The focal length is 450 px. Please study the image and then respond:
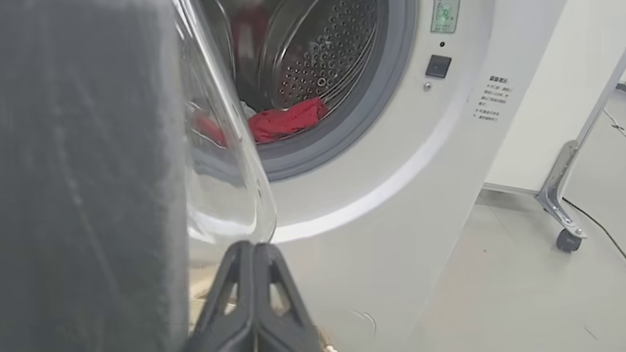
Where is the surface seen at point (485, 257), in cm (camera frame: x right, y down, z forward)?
(38.6, 18.6, 107.4)

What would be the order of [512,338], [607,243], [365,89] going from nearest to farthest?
[365,89], [512,338], [607,243]

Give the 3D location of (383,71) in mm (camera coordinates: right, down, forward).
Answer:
(66, -101, 460)

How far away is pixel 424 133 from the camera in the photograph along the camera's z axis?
1.627 feet

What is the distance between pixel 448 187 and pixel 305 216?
15.8cm

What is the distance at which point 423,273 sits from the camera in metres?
0.582

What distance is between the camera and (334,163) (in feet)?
1.669

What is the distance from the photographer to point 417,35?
44.7 centimetres

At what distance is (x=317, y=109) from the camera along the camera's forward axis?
20.99 inches

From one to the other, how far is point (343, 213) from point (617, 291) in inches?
35.97

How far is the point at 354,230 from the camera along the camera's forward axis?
21.33 inches

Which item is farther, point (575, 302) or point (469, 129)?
point (575, 302)

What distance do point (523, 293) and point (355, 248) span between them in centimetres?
61.4

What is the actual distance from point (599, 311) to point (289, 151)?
86.9cm

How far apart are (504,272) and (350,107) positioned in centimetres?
73.5

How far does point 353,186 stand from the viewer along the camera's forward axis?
1.717 ft

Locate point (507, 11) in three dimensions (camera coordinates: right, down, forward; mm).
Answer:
(170, -145, 435)

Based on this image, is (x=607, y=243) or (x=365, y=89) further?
(x=607, y=243)

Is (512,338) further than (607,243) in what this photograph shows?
No

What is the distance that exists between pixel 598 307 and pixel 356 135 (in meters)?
0.837

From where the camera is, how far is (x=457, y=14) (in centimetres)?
43.5

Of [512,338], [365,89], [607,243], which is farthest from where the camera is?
[607,243]

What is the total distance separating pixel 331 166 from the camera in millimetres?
510
